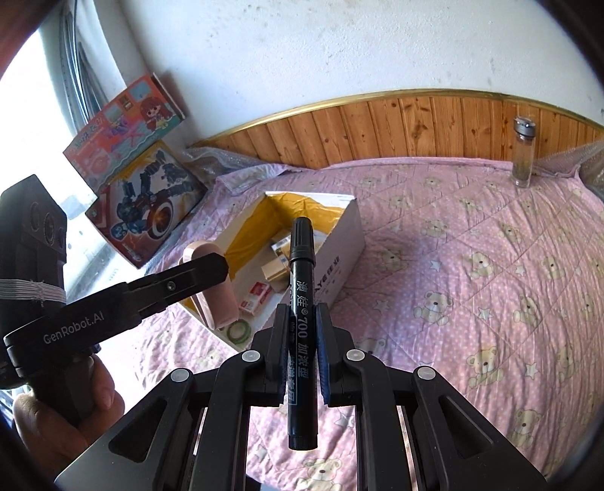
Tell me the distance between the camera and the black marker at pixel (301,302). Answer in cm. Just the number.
11.7
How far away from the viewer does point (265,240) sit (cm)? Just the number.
54.1
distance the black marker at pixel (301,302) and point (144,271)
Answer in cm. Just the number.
75.1
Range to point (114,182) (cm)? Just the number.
65.2
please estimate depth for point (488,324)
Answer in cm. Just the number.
25.1
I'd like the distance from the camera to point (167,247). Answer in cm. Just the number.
73.8
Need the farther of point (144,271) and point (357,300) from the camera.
point (144,271)
